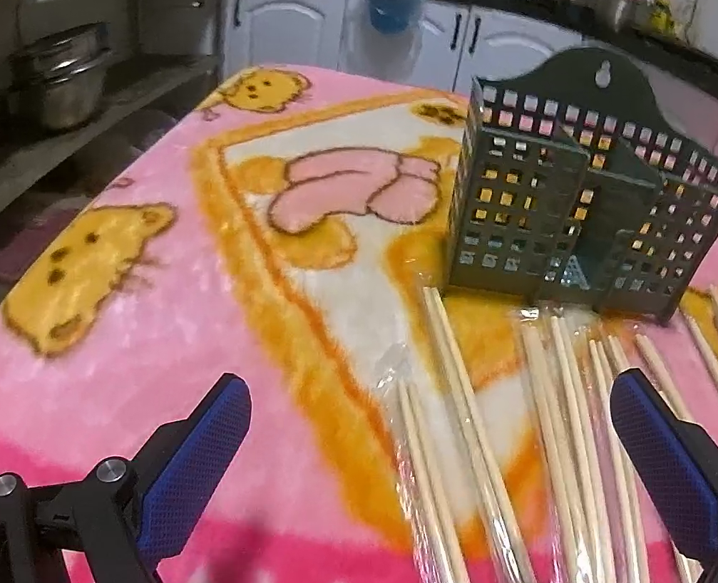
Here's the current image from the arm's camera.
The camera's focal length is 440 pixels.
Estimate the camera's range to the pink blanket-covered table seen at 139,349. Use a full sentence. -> From the viewpoint of this photo, the pink blanket-covered table seen at 139,349 is 21.7 cm away.
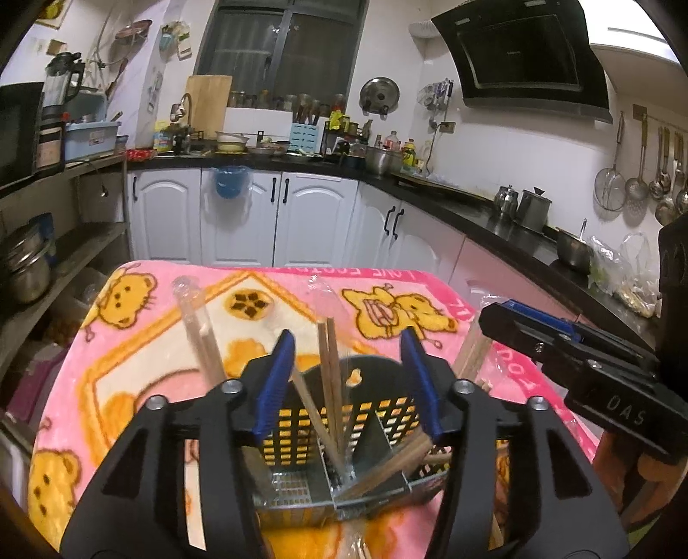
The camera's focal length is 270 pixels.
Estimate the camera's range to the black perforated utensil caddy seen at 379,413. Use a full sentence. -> From the viewpoint of this photo, the black perforated utensil caddy seen at 379,413 is 19.0 cm away.
